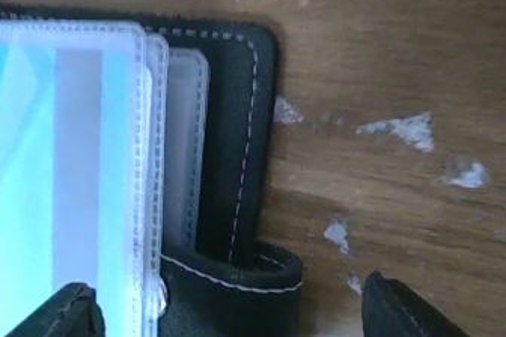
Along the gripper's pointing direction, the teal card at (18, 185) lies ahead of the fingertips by 1.2 inches.
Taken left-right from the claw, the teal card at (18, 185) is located 1.7 inches to the left.
